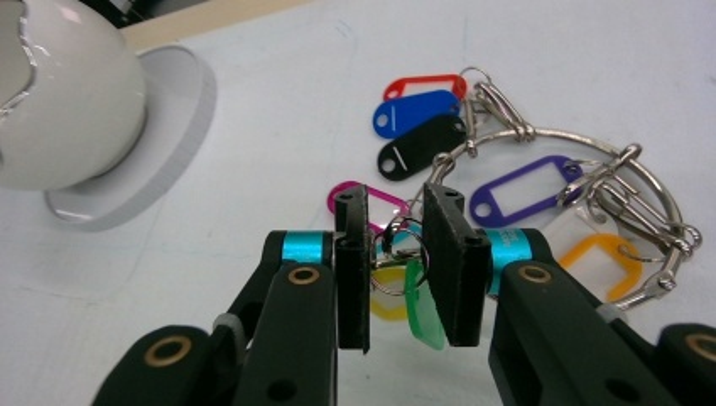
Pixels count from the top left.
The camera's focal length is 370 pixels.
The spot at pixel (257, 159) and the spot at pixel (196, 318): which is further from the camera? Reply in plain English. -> The spot at pixel (257, 159), I'd say.
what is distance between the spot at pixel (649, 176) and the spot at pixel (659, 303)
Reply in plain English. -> roughly 4.7 centimeters
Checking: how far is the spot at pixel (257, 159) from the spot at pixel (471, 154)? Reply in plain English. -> approx 13.2 centimeters
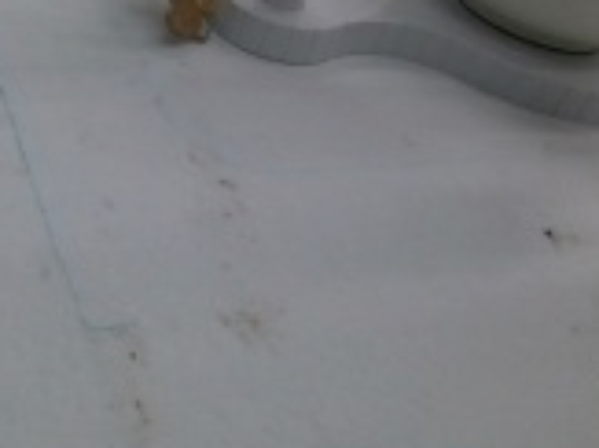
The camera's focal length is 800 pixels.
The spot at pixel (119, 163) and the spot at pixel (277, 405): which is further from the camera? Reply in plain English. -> The spot at pixel (119, 163), I'd say.
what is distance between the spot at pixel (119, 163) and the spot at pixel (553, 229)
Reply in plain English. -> roughly 15.4 centimeters
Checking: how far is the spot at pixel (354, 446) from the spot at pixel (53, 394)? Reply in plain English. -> approx 7.3 centimeters
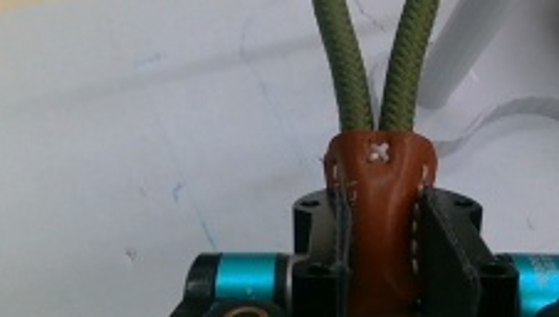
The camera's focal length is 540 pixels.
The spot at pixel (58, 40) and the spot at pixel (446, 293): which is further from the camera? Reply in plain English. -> The spot at pixel (58, 40), I'd say.
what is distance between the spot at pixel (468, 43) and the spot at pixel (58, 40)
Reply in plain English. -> roughly 19.0 centimeters
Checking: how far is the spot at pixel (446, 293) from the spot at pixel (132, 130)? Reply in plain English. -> approx 20.1 centimeters
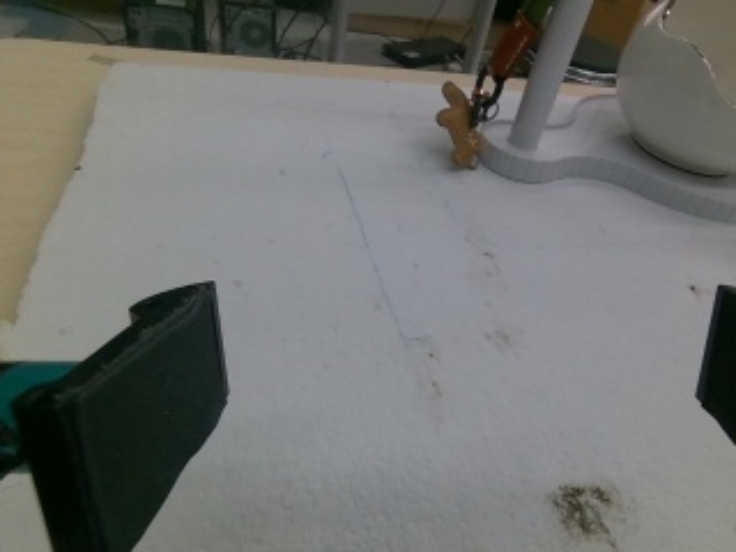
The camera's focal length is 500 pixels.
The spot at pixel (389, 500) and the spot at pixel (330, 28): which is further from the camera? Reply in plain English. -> The spot at pixel (330, 28), I'd say.
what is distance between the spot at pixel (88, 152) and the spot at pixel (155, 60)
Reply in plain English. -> roughly 16.7 centimeters
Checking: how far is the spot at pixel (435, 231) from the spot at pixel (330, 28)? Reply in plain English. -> approx 189.7 centimeters
